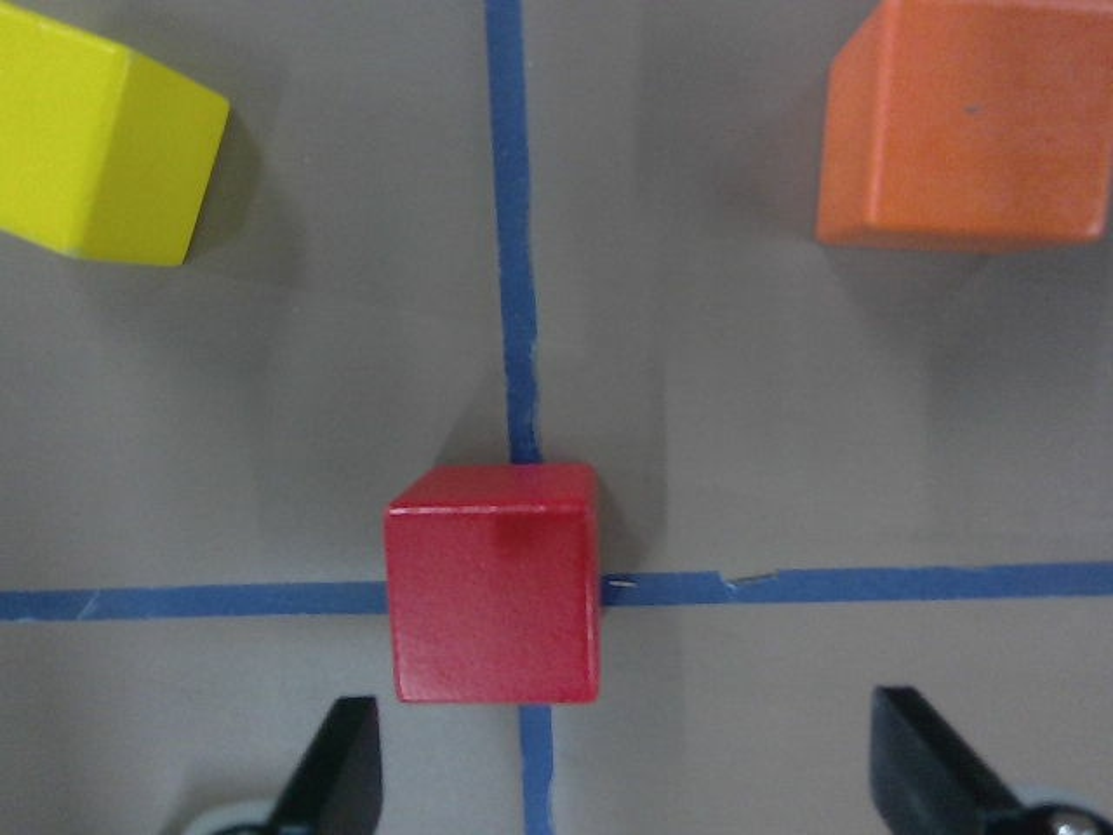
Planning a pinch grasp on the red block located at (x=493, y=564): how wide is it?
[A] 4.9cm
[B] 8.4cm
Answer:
[A] 4.9cm
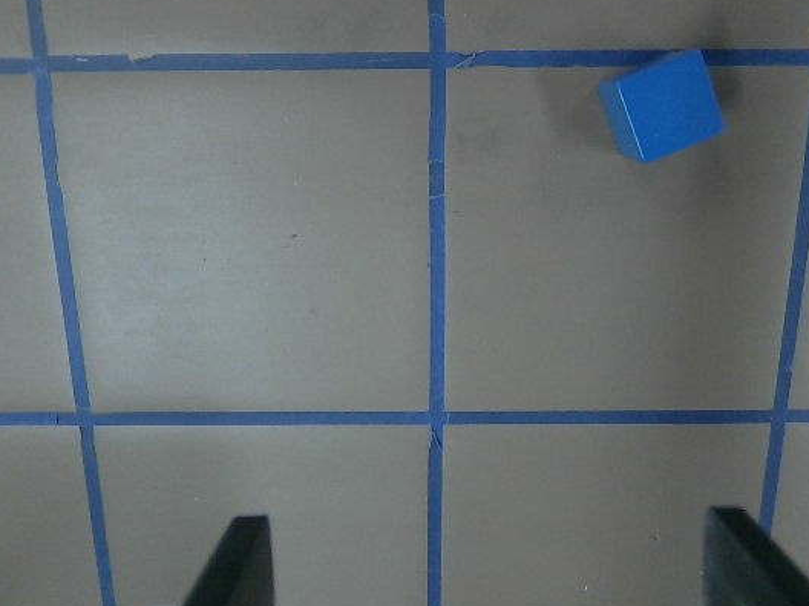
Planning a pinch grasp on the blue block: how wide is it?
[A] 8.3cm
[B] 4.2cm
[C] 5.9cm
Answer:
[C] 5.9cm
